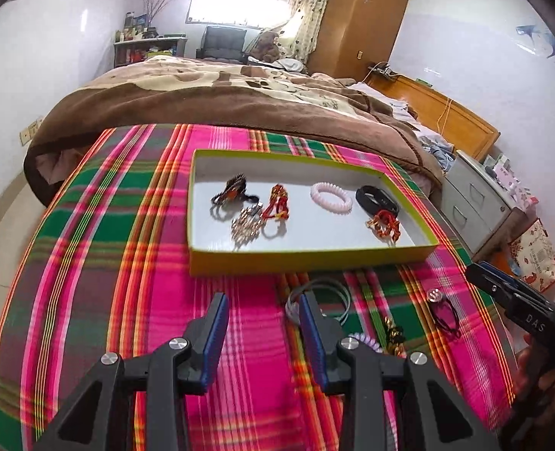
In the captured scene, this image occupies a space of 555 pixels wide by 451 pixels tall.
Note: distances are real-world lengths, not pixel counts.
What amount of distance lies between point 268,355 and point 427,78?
7.236 feet

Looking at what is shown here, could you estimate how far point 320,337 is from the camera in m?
0.08

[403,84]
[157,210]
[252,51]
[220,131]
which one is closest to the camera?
[157,210]

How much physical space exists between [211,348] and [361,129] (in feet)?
3.07

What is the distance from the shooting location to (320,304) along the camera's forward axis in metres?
0.18

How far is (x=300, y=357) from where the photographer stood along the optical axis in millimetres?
146

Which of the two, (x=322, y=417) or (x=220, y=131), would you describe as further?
(x=220, y=131)

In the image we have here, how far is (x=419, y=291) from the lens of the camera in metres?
0.22

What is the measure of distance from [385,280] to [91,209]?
314mm

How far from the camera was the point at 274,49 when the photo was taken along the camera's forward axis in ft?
6.98

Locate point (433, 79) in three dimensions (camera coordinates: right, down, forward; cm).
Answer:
(127.2, -120.0, 131.8)

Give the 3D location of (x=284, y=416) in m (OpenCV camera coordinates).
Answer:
(0.006, 0.120, 0.112)

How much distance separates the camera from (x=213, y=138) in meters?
0.34

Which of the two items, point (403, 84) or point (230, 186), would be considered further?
point (403, 84)

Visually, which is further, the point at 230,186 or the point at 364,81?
the point at 364,81

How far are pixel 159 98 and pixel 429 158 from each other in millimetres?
1121

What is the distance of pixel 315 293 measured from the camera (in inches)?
7.45

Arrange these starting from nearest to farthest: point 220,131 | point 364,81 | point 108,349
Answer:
1. point 108,349
2. point 220,131
3. point 364,81

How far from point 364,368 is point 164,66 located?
1.32 m

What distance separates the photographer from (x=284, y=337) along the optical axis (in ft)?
0.51

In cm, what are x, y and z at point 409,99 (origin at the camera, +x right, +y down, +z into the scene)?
(110.0, -105.3, 152.5)

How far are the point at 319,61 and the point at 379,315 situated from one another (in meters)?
2.73

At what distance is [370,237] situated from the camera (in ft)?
0.85
